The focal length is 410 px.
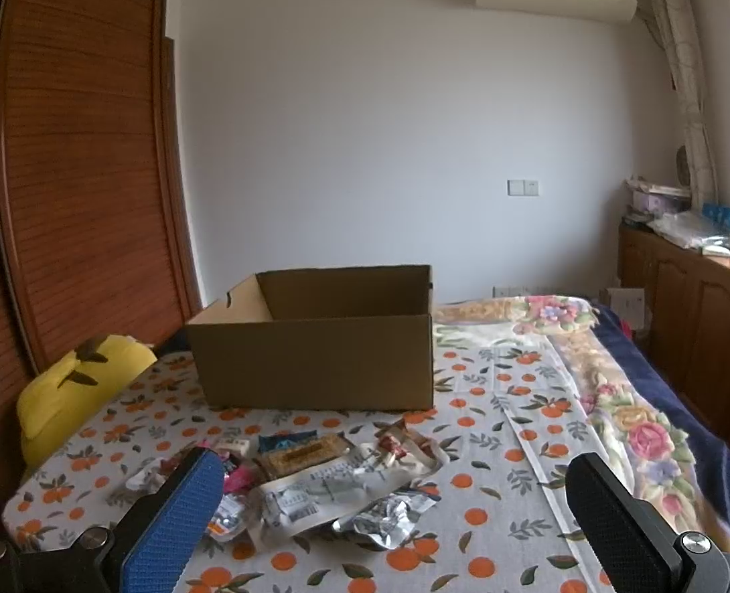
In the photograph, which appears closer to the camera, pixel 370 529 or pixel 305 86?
pixel 370 529

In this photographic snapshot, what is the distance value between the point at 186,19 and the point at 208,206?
126.8 centimetres

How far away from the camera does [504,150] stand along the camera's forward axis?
2.008m

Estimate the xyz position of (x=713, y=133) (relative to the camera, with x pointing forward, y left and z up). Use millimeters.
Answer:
(1384, -1695, 875)

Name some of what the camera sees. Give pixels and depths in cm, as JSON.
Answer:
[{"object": "open cardboard box", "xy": [316, 345], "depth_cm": 46.2}, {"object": "orange-print cloth", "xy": [473, 559], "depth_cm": 26.3}, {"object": "flowered cover", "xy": [621, 412], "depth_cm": 77.8}, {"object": "yellow plush toy", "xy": [71, 379], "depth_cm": 71.0}]

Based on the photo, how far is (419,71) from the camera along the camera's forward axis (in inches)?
76.66

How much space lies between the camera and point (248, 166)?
2.229 m

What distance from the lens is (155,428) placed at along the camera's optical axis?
47.3 centimetres

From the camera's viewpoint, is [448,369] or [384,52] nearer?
[448,369]

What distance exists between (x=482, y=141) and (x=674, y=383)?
1542 millimetres

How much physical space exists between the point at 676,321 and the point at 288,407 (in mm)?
1759

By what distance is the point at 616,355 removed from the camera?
1.039 metres

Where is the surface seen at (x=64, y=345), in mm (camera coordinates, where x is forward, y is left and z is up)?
(827, 754, -100)

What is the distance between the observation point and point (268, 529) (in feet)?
0.956

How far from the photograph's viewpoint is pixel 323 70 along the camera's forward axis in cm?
201.4

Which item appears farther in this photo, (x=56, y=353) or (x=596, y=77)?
(x=596, y=77)

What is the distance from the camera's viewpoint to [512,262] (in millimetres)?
2179

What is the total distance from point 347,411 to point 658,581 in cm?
45.6
